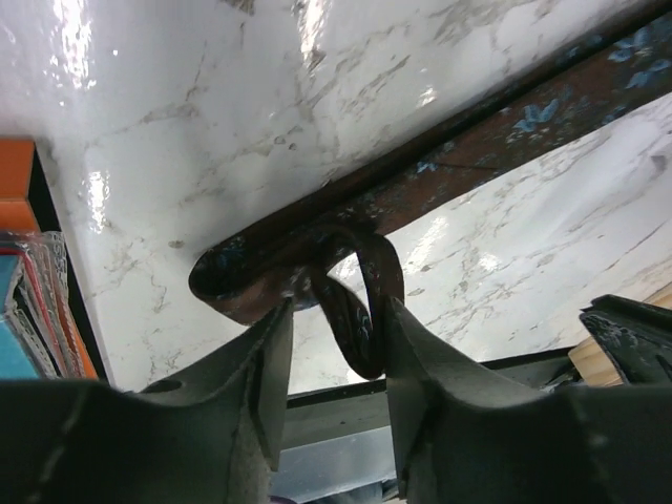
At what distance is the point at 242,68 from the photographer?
0.378 feet

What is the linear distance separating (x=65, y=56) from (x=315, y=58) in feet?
0.209

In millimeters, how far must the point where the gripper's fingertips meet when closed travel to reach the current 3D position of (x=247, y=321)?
48

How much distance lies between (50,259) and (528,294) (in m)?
0.297

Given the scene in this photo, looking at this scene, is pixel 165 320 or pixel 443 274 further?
pixel 443 274

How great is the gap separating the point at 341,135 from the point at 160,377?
0.617ft

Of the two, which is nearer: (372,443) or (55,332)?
(55,332)

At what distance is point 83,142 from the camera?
118 mm

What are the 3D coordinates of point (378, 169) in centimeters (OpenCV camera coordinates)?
(1.4, -3.2, 15.5)

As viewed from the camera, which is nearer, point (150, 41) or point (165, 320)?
point (150, 41)

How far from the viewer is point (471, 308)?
298 millimetres

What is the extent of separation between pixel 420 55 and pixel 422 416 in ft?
0.348

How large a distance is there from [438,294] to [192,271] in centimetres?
15.7

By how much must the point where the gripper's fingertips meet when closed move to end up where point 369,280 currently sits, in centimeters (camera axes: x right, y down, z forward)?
(1.1, -0.9, -0.4)

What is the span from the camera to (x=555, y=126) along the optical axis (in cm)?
14.9

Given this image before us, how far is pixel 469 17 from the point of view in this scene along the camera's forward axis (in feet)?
0.402

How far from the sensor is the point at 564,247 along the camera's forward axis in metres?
0.263

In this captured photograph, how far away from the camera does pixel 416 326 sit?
0.112 meters

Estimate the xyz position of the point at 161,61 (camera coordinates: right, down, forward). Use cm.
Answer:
(-4.8, -5.1, 10.7)

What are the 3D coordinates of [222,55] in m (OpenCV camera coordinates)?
(-0.032, -0.054, 0.111)

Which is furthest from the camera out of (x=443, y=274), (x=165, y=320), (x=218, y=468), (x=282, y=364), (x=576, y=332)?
(x=576, y=332)

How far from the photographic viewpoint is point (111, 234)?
14.9cm

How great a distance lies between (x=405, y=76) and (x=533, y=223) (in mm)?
135

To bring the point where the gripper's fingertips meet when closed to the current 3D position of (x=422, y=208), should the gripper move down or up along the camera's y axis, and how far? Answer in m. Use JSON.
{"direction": "up", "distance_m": 0.037}

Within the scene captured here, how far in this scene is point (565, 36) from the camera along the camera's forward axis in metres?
0.137

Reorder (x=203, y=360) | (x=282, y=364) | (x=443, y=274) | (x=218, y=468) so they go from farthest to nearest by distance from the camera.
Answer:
(x=443, y=274), (x=282, y=364), (x=203, y=360), (x=218, y=468)

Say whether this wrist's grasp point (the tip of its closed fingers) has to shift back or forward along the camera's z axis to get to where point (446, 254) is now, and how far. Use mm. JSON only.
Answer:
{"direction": "forward", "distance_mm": 79}
